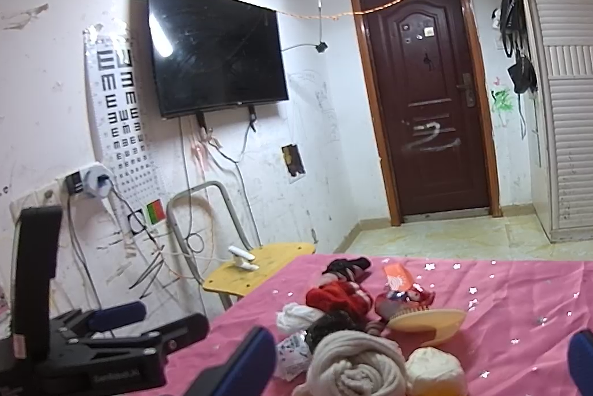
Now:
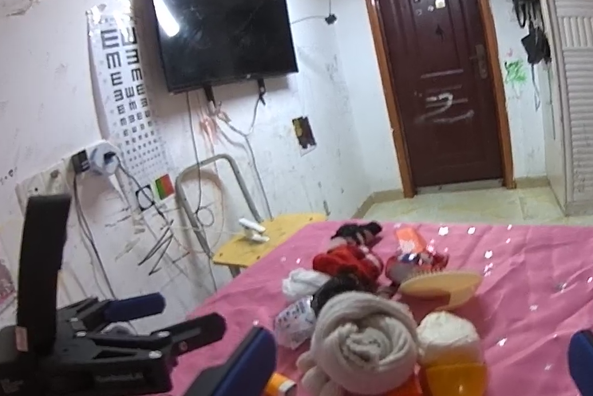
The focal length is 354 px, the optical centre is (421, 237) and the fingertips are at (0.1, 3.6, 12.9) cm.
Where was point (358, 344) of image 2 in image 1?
[351, 380]
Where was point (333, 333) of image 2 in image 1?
[329, 369]
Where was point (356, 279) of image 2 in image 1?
[347, 315]
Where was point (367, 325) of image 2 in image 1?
[360, 362]
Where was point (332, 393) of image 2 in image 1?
out of view
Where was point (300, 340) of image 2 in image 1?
[295, 373]
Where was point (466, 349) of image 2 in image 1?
[450, 383]
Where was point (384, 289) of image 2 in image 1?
[374, 325]
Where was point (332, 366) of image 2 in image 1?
out of view
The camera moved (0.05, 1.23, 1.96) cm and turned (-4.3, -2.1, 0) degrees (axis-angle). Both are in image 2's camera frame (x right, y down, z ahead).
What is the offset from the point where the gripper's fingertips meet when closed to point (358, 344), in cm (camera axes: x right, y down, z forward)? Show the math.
Match in image 1: (351, 380)
Lens distortion: small
Corrected for the turn = (351, 380) rotated by (4.3, 2.1, 0) degrees = (366, 349)
Shift in x = 366 - 358 = 8 px, too small to triangulate
Depth by eye: about 19.5 cm
Right of the camera: about -3.7 cm
Down from the camera: about 6.2 cm
From the fingertips = (right, down, depth) - fingertips = (-3.7, 6.2, 19.5) - (0.1, 3.6, 12.9) = (-3.8, 2.6, 6.6) cm
Between the fingers? no
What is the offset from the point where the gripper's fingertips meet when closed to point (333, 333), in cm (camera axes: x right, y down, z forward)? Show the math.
Match in image 1: (329, 369)
Lens distortion: too large to triangulate
Depth by eye: about 20.0 cm
Right of the camera: about -5.2 cm
Down from the camera: about 5.7 cm
From the fingertips = (right, down, depth) - fingertips = (-5.2, 5.7, 20.0) - (0.1, 3.6, 12.9) = (-5.3, 2.1, 7.1) cm
Between the fingers? no
